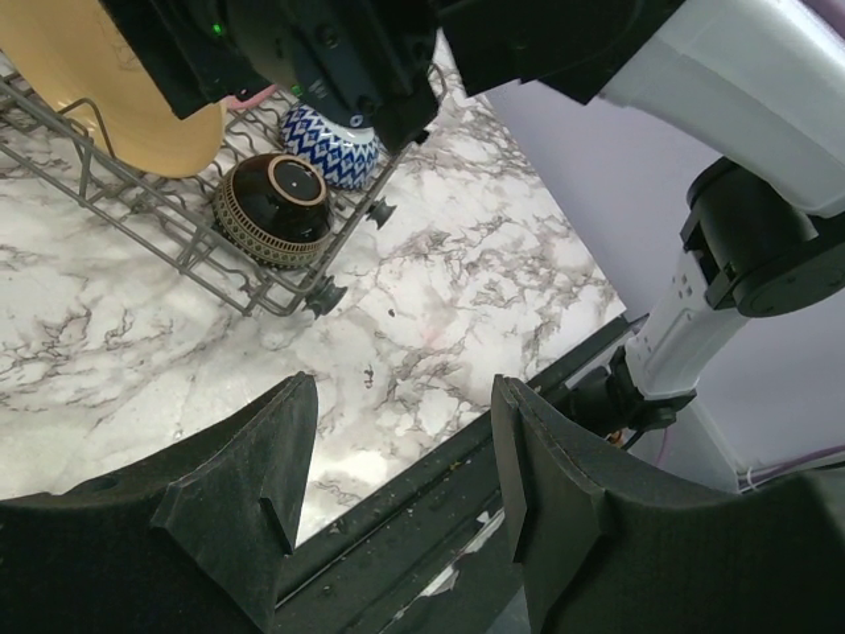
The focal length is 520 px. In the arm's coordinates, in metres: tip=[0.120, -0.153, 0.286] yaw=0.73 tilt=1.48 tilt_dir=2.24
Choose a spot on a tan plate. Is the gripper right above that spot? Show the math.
Tan plate: pixel (66, 46)
Going straight down, the gripper lands at: (183, 545)
Gap right in the image ≈ -0.183 m
Gap up in the image ≈ 0.323 m
Image right, in the arm's axes = (cos(yaw), sin(yaw)) = (cos(0.73), sin(0.73)) = (0.745, 0.667)
Image up, in the arm's axes = (-sin(yaw), cos(yaw)) = (-0.667, 0.745)
Move = gap right × image right + gap up × image up = -0.183 × (0.745, 0.667) + 0.323 × (-0.667, 0.745) = (-0.352, 0.119) m
Target = tip + move = (0.120, -0.153) + (-0.352, 0.119) = (-0.232, -0.034) m
Length of the move = √((-0.352)² + 0.119²) = 0.372 m
Lined up (within 0.02 m)? 0.372 ≥ 0.02, so no
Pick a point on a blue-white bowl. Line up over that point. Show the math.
Blue-white bowl: pixel (345, 155)
Going straight down, the gripper lands at: (183, 545)
Gap right in the image ≈ 0.055 m
Gap up in the image ≈ 0.381 m
Image right, in the arm's axes = (cos(yaw), sin(yaw)) = (cos(0.73), sin(0.73)) = (0.745, 0.667)
Image up, in the arm's axes = (-sin(yaw), cos(yaw)) = (-0.667, 0.745)
Move = gap right × image right + gap up × image up = 0.055 × (0.745, 0.667) + 0.381 × (-0.667, 0.745) = (-0.213, 0.321) m
Target = tip + move = (0.120, -0.153) + (-0.213, 0.321) = (-0.093, 0.168) m
Length of the move = √((-0.213)² + 0.321²) = 0.385 m
Lined up already (within 0.02 m)? 0.385 ≥ 0.02, so no
